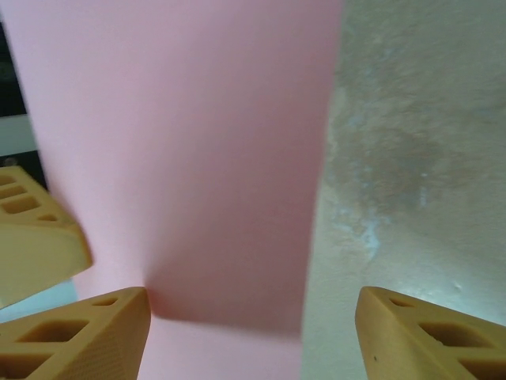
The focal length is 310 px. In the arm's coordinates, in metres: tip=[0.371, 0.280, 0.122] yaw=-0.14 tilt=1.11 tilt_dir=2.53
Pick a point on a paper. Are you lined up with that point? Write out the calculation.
Paper: pixel (182, 143)
Spot straight below the gripper: (456, 253)
Error right in the picture ≈ 0.002 m
Error up in the picture ≈ 0.046 m
Picture right, in the arm's axes = (cos(yaw), sin(yaw)) = (cos(-0.14), sin(-0.14)) = (0.990, -0.140)
Picture up, in the arm's axes = (-sin(yaw), cos(yaw)) = (0.140, 0.990)
Move = error right × picture right + error up × picture up = 0.002 × (0.990, -0.140) + 0.046 × (0.140, 0.990) = (0.008, 0.045) m
Goal = tip + move = (0.371, 0.280) + (0.008, 0.045) = (0.379, 0.325) m
Distance to move = √(0.008² + 0.045²) = 0.046 m
Lined up (within 0.02 m)? 0.046 ≥ 0.02, so no
